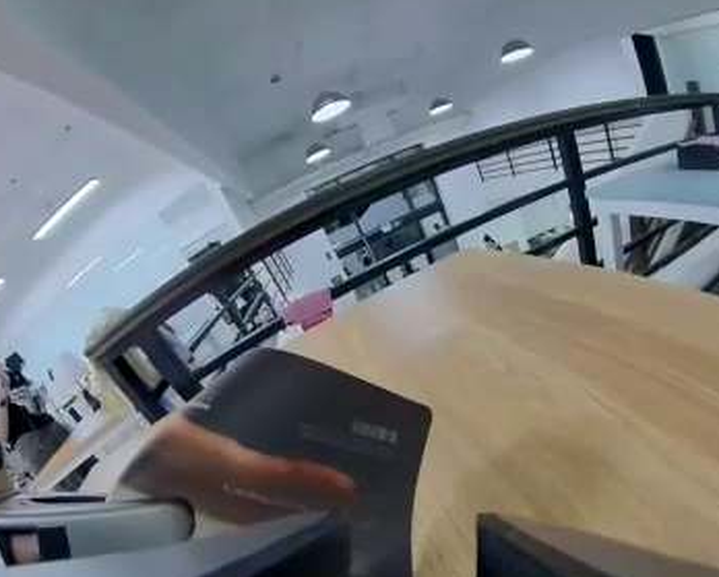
What depth would a depth sensor at the camera report for the point at (521, 424)?
Answer: 0.21 m.
Would you say the point at (387, 453) or the point at (207, 493) is farther from the camera?
Answer: The point at (387, 453).
Could you check which is nearer to the camera, the point at (436, 381) or the point at (246, 373)?
Answer: The point at (246, 373).
